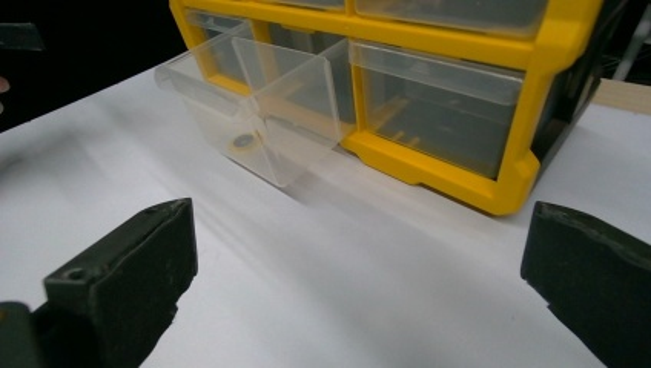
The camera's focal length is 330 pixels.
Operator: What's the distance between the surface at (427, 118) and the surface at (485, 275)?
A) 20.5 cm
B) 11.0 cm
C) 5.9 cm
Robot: B
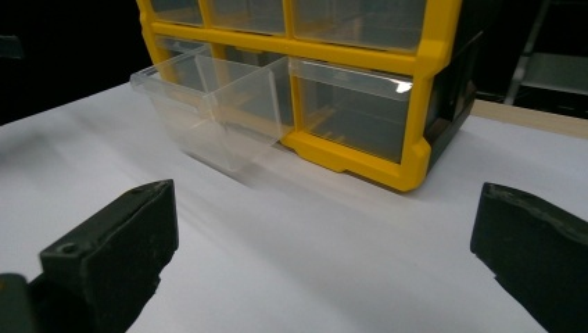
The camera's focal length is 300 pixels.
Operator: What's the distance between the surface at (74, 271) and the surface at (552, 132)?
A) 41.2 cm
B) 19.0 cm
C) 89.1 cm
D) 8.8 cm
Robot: A
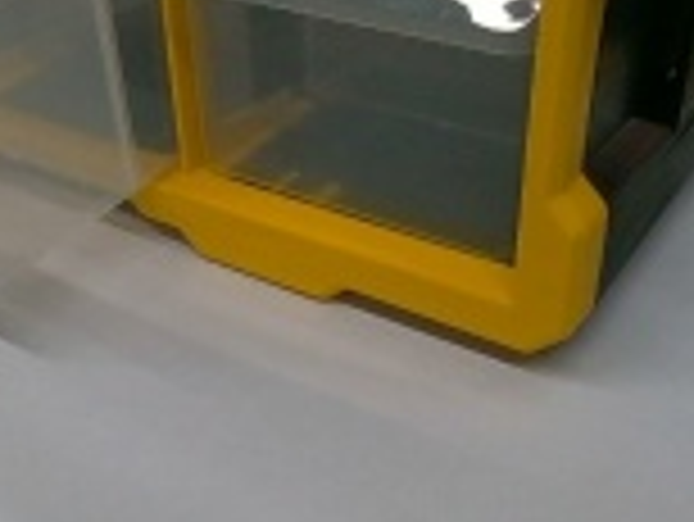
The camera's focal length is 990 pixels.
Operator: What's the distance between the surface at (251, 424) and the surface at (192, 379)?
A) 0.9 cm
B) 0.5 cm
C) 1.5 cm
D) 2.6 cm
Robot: D
